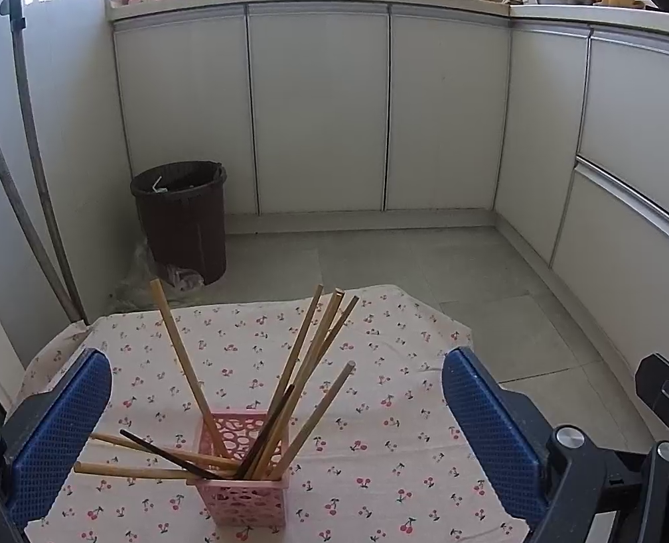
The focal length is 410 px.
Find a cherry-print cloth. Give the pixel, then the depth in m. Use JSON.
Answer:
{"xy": [366, 530], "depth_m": 0.331}

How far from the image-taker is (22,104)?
460 mm

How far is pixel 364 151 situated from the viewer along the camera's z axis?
1215mm

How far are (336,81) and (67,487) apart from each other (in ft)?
3.705

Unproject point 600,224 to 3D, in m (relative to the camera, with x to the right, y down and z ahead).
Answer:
(0.636, -0.095, 0.818)

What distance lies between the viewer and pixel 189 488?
35.6 centimetres

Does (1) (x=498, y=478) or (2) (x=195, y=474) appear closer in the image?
(1) (x=498, y=478)

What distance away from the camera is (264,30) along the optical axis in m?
0.980

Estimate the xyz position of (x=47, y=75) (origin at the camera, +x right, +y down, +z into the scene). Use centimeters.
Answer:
(-59.9, -41.1, 63.5)

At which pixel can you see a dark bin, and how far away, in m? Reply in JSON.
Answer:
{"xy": [183, 218], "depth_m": 0.962}

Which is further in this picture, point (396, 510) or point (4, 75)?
point (4, 75)

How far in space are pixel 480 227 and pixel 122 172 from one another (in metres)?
1.223

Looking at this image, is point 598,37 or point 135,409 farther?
point 598,37

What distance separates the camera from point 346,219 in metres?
1.346

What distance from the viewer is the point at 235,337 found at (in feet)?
1.794

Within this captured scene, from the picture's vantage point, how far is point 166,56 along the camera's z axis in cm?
97.8

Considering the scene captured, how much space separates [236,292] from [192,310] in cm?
50.0

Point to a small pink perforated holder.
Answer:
(244, 477)

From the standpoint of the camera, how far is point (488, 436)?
8.9 centimetres

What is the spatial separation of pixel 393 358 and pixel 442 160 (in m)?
0.911
